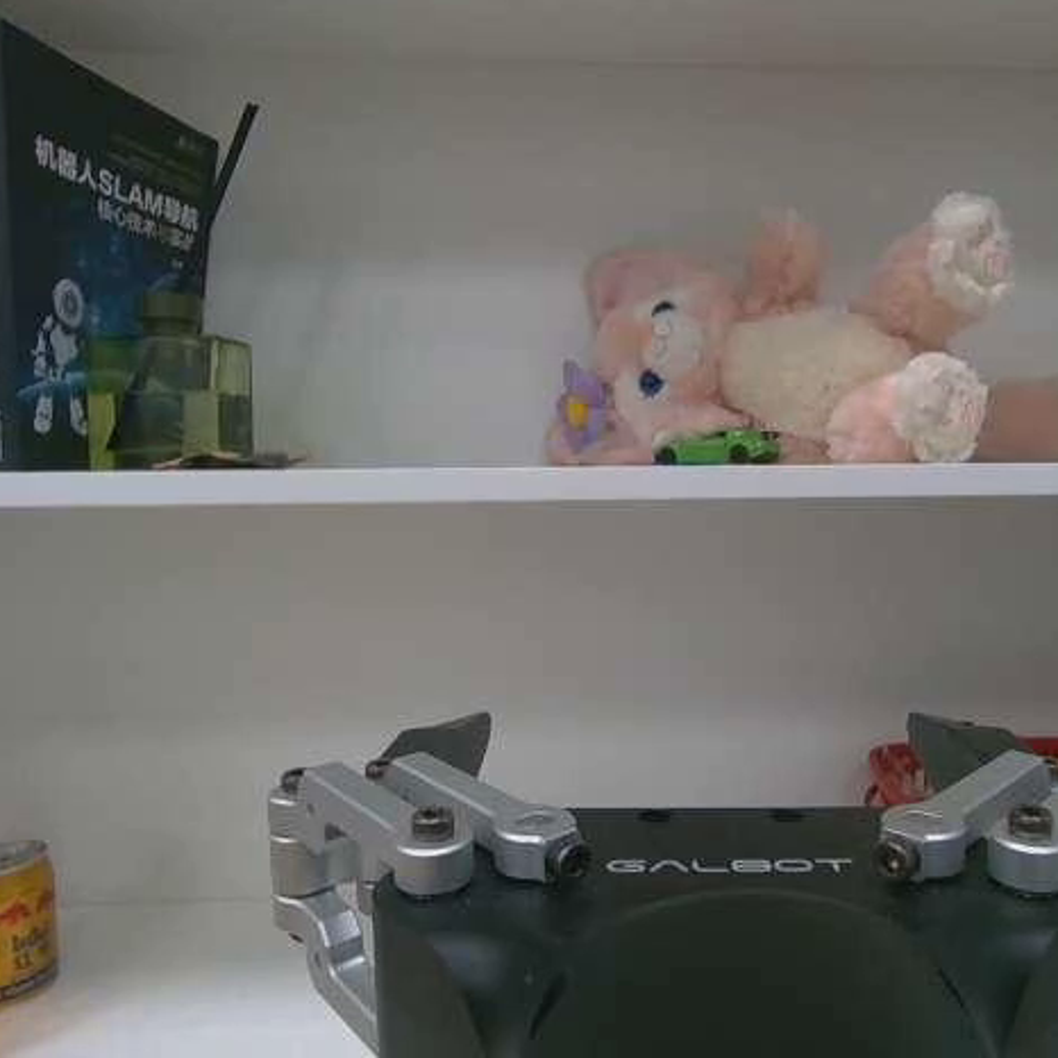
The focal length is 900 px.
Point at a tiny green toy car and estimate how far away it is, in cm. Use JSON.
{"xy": [723, 446], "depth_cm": 55.5}
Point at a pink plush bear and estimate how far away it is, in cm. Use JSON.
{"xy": [788, 355], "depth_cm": 60.8}
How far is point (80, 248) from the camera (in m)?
0.56
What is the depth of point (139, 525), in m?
0.70
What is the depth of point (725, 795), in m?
0.74
